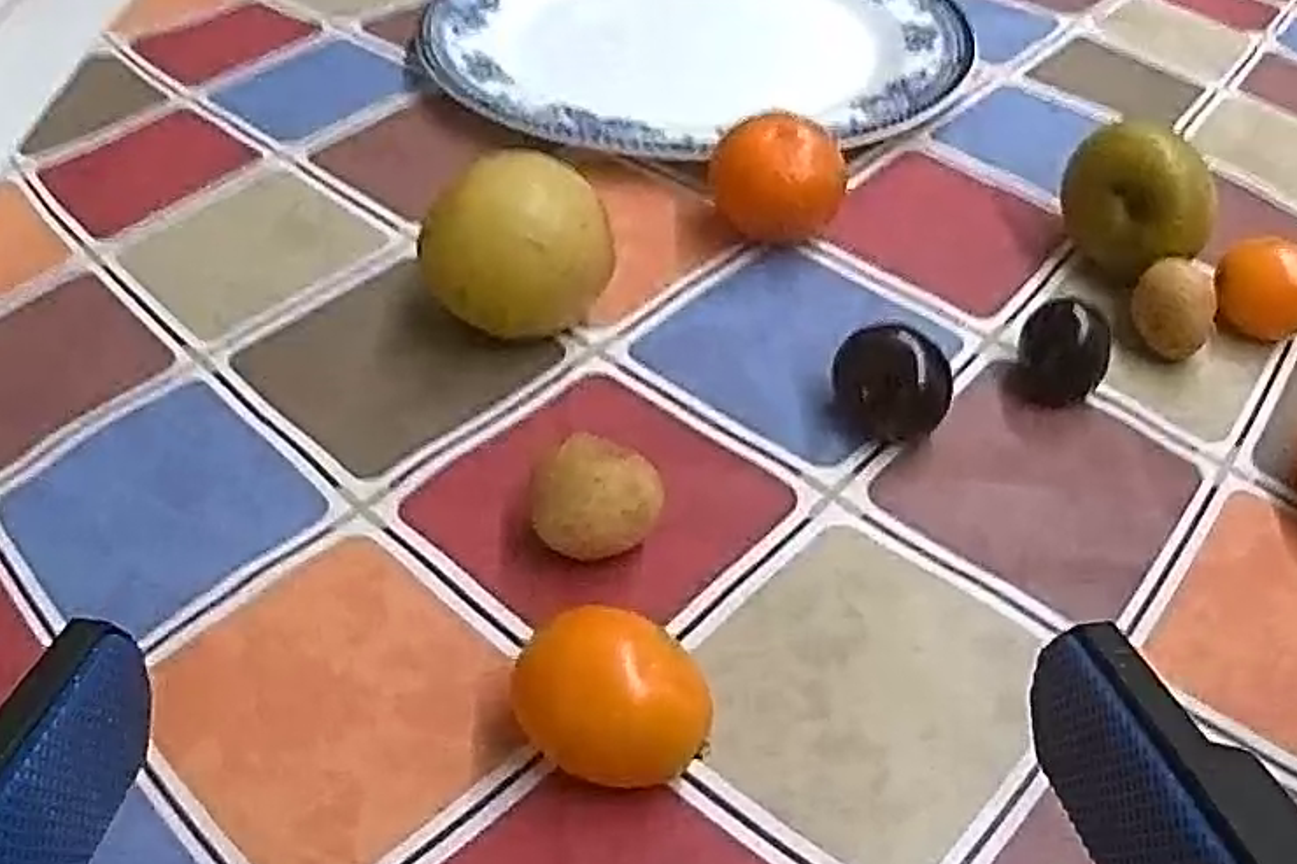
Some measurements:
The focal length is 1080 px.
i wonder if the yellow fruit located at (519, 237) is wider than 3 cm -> Yes
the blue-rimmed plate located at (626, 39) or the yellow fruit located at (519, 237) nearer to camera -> The yellow fruit
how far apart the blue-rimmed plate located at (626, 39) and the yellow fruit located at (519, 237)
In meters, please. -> About 0.185 m
